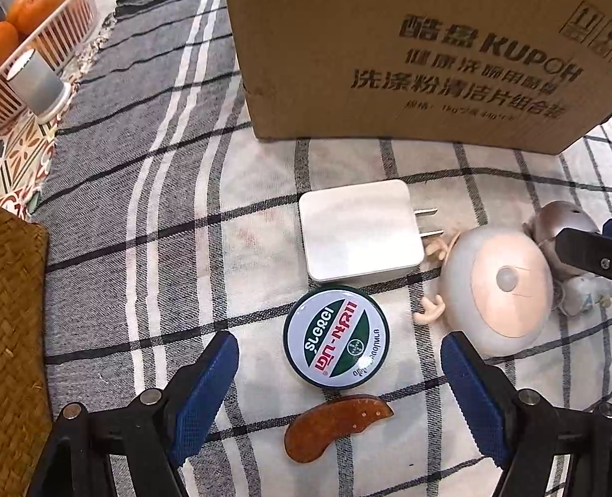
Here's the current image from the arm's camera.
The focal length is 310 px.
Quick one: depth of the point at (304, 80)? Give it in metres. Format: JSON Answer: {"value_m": 0.127}
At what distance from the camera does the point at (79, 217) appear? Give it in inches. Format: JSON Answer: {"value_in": 6.7}
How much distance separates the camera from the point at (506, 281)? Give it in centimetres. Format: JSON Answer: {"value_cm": 12.1}
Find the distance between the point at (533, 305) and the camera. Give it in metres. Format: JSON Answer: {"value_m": 0.117}
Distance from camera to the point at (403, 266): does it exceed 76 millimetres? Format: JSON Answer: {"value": true}
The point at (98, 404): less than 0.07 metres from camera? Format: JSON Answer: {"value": false}
